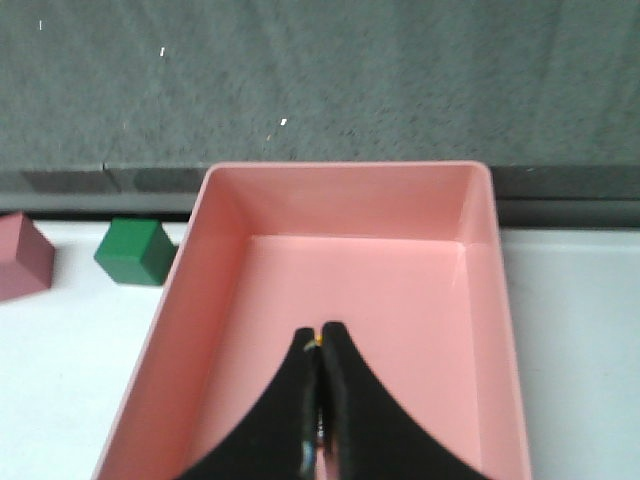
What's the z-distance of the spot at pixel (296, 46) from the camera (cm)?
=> 54.1 cm or so.
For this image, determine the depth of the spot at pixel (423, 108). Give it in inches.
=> Estimated at 17.8 in.
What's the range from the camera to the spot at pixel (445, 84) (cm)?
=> About 47.1 cm from the camera.
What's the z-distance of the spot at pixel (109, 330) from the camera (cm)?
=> Somewhere near 45.2 cm.
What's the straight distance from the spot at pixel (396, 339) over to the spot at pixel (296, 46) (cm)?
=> My estimate is 33.5 cm.
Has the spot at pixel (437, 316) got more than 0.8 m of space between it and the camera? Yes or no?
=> no
